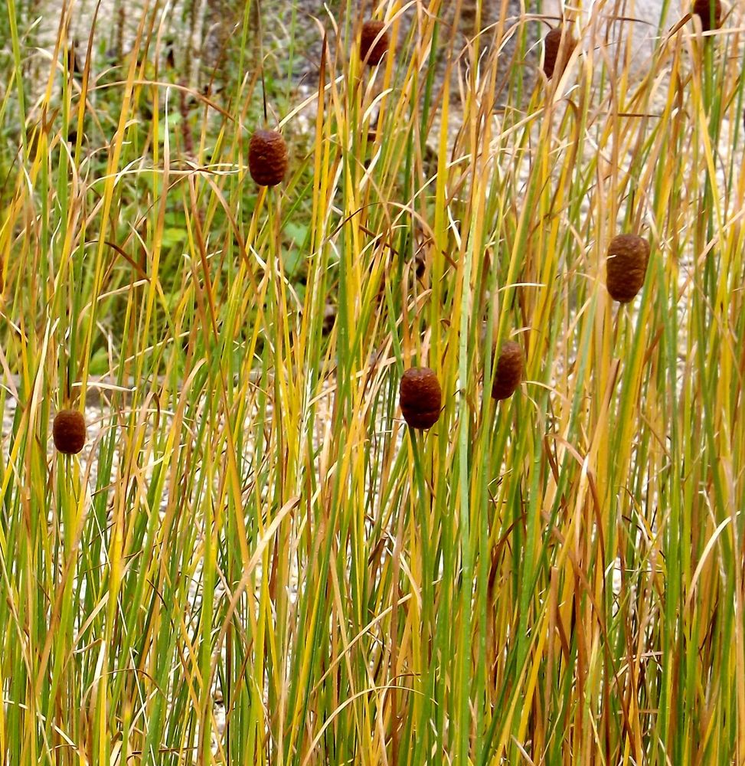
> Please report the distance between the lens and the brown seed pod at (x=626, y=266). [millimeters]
950
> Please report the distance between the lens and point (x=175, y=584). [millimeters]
1160
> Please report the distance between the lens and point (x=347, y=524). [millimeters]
1110
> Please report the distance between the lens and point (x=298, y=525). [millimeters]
1158
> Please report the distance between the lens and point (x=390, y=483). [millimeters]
1165
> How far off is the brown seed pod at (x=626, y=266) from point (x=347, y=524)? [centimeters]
27.2
